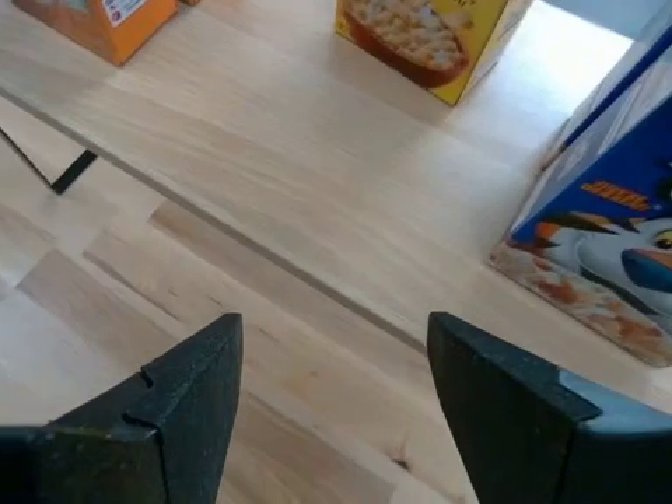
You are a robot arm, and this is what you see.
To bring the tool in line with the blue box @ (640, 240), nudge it right.
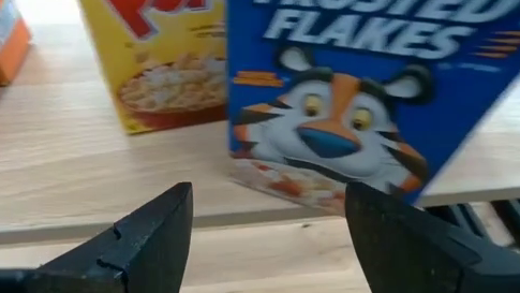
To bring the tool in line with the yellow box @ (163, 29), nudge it left.
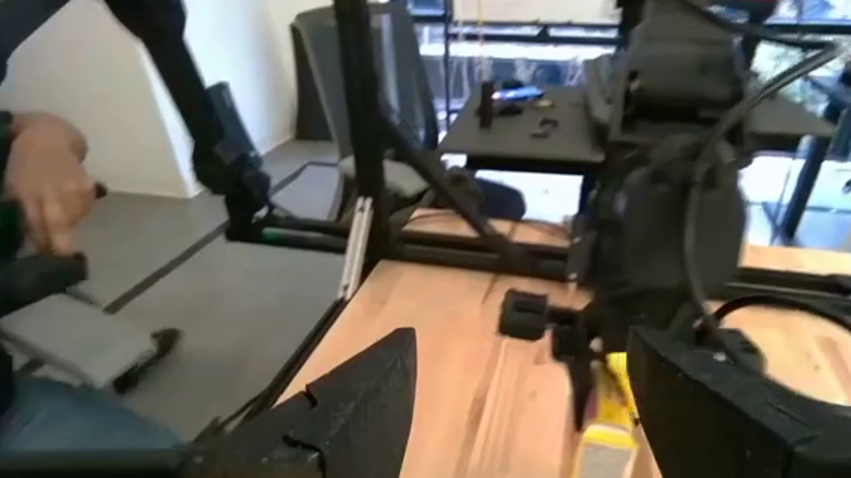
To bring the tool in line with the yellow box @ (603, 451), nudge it right.
